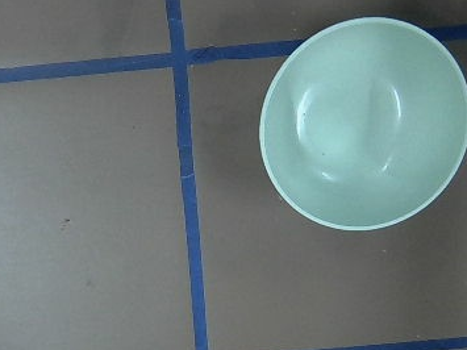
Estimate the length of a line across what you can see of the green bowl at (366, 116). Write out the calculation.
True size ≈ 13.4 cm
Edges: (288, 201), (444, 46)
Apparent size = √((444 − 288)² + (201 − 46)²) = 220 px
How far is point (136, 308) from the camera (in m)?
0.480
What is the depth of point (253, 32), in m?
0.426
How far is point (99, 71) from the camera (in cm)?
43.1
